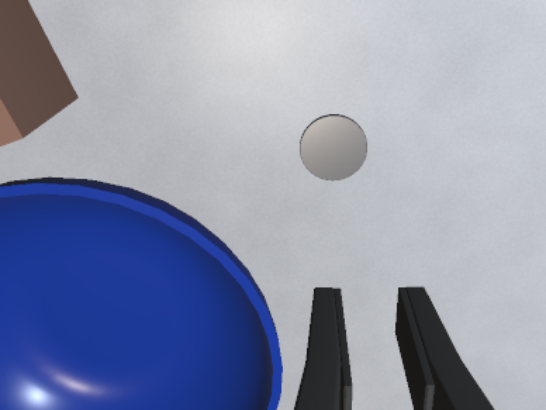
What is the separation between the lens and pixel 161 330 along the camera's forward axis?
0.741ft

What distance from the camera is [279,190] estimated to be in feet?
0.680

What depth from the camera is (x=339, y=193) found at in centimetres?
20.7

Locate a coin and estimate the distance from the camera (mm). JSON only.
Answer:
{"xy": [334, 147], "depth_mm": 199}

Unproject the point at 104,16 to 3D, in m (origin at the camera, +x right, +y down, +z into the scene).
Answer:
(-0.049, -0.055, 0.188)

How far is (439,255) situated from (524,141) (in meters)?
0.049

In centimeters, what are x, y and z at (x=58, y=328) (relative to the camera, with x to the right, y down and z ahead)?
(-7.7, 4.5, 22.7)

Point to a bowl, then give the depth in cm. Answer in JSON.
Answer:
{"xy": [73, 347], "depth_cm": 23.0}

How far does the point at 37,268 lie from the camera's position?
0.712 feet

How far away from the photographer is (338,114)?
19.6 centimetres

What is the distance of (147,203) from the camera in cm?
16.8

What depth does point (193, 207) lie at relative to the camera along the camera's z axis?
211mm

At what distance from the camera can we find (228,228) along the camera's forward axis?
0.700 ft
